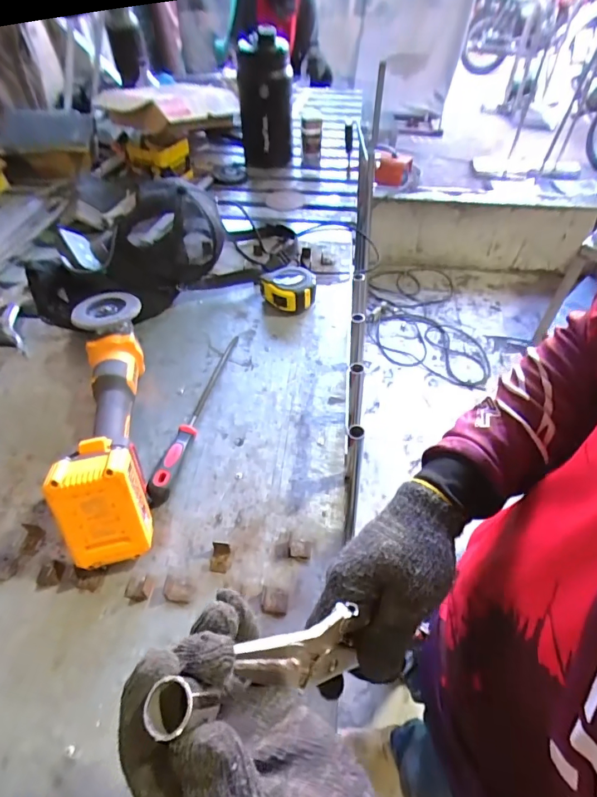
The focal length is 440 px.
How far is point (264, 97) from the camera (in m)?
1.07
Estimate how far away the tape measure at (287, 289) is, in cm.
75.8
